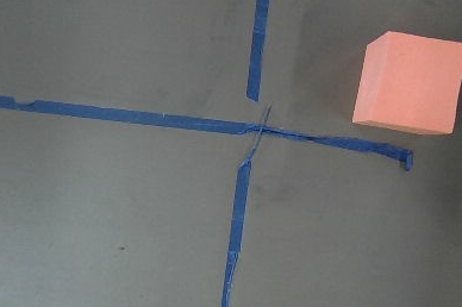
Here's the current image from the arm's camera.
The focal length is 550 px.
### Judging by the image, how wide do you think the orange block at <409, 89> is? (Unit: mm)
Maybe 73 millimeters.

